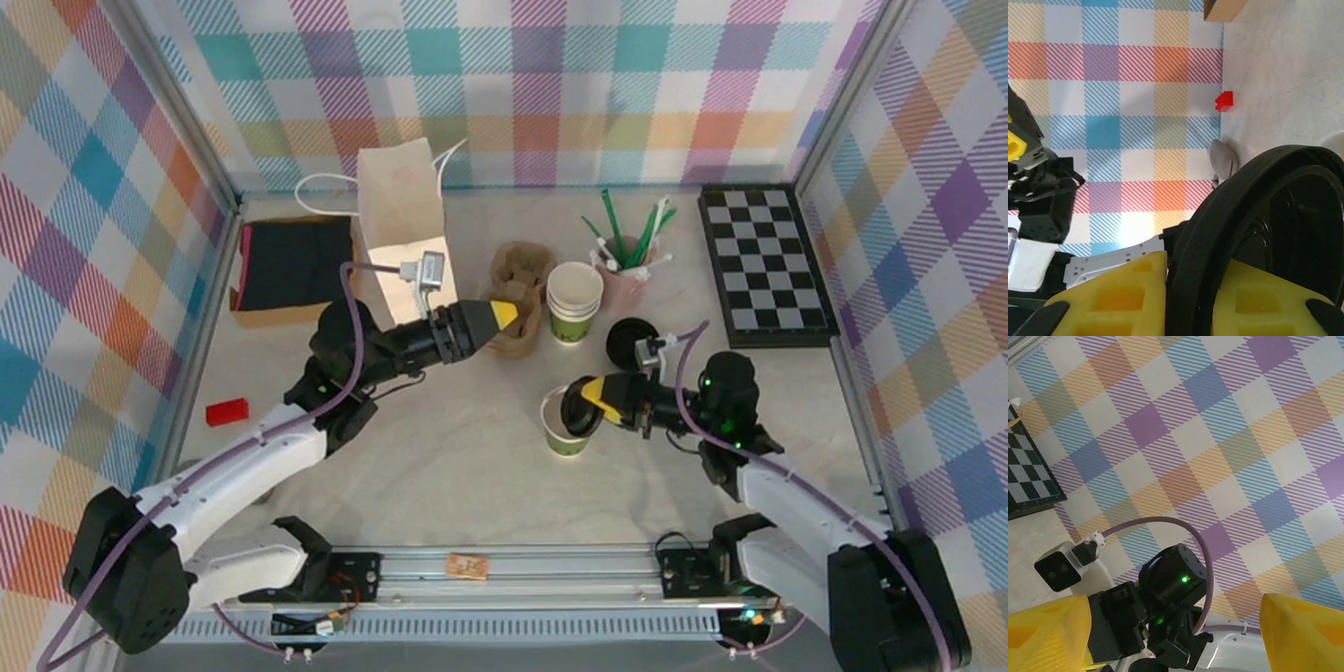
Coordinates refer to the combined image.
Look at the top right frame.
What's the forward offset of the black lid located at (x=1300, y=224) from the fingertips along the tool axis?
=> 5.2 cm
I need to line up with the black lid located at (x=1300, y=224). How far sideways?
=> right 5.8 cm
